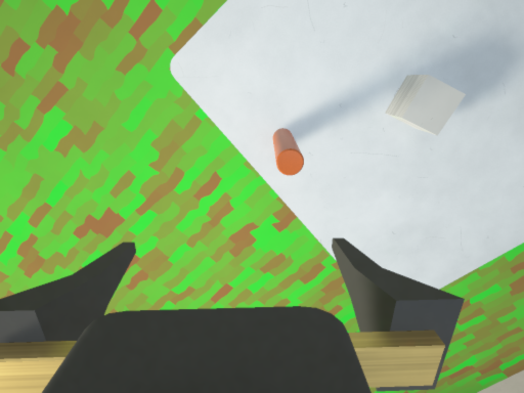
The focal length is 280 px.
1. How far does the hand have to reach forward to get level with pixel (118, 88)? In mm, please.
159 mm
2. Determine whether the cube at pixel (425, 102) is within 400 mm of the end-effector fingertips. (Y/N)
Y
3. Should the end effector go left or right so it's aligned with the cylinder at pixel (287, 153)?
Right
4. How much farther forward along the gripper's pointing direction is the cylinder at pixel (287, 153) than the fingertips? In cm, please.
6.6 cm
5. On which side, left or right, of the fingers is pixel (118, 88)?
Left
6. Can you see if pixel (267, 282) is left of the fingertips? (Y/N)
N
